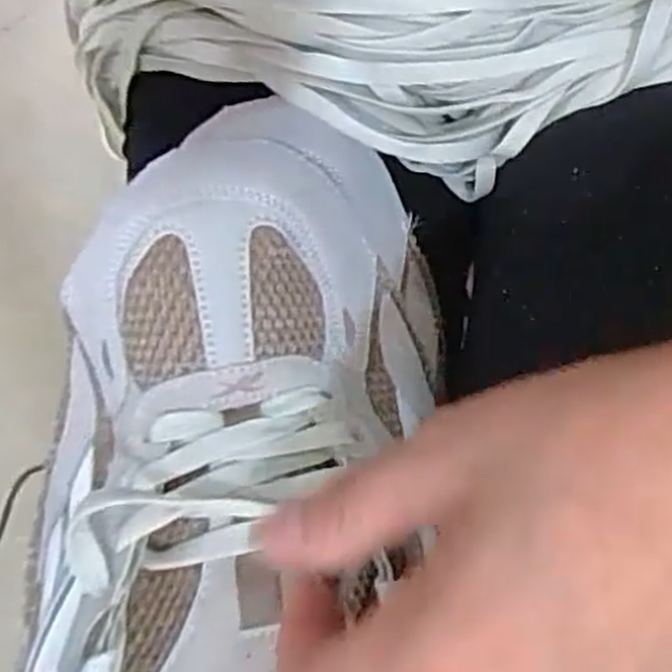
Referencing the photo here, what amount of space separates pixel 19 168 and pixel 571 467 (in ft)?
2.631

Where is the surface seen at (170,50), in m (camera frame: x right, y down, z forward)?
(-0.059, -0.113, 0.320)

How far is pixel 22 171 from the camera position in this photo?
844 millimetres

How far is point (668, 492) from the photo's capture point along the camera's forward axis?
0.138 metres

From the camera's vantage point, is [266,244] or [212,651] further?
[266,244]

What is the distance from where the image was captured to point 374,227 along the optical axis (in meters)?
0.290

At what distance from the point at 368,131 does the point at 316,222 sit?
0.053 metres

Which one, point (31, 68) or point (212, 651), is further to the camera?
point (31, 68)

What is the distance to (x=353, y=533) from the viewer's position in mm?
186

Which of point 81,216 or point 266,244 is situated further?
point 81,216

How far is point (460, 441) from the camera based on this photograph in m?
0.166

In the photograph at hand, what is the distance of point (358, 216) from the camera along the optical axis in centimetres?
28.4

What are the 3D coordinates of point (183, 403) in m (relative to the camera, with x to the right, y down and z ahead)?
(-0.040, 0.019, 0.246)

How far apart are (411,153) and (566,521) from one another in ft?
0.605

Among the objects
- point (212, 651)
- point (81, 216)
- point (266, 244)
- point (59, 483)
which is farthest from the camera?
point (81, 216)

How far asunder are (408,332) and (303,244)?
0.057m

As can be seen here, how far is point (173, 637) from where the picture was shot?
229 millimetres

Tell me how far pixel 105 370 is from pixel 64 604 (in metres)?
0.067

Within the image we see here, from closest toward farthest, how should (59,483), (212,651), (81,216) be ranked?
(212,651) → (59,483) → (81,216)

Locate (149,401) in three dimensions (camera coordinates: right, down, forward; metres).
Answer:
(-0.050, 0.018, 0.251)

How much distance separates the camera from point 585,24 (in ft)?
0.884

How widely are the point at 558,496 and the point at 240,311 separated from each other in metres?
0.129

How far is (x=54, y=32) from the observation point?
873 mm
